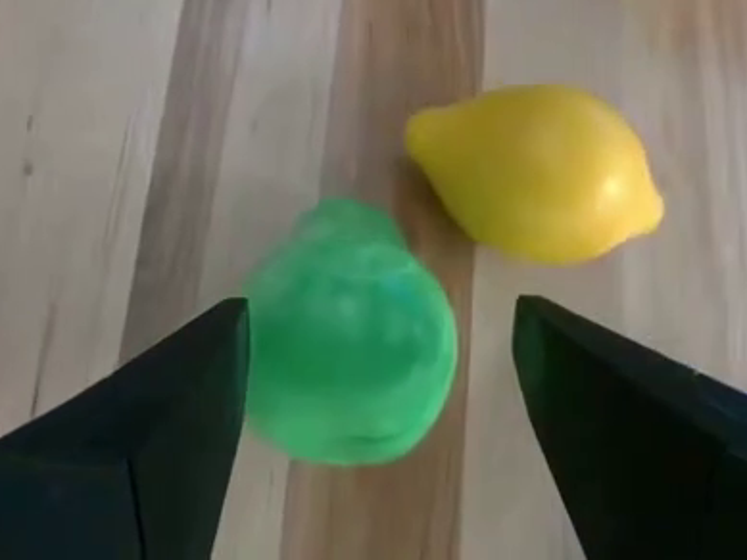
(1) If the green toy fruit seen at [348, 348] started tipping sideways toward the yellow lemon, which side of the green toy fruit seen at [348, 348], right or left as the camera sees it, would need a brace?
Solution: Right.
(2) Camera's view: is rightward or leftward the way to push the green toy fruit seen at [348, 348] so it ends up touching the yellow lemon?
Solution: Rightward.
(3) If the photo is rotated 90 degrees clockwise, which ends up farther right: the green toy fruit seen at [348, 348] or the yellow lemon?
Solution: The yellow lemon.
